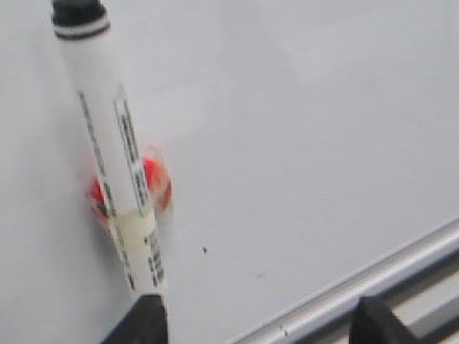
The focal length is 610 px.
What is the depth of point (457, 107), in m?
0.286
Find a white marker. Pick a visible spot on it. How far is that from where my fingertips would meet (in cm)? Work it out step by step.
Where the fingertips would meet: pixel (257, 339), depth ≈ 11.6 cm
White marker: pixel (81, 22), depth ≈ 16.6 cm
Forward = object depth - fingertip depth = 16.6 - 11.6 = 5.0 cm
Right of the fingertips ≈ -4.8 cm
Down from the fingertips ≈ -7.2 cm
Distance = sqrt(forward^2 + right^2 + down^2) = sqrt(5.0^2 + (-4.8)^2 + (-7.2)^2) = 10.0 cm
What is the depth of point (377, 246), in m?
0.310
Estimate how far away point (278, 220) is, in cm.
27.0
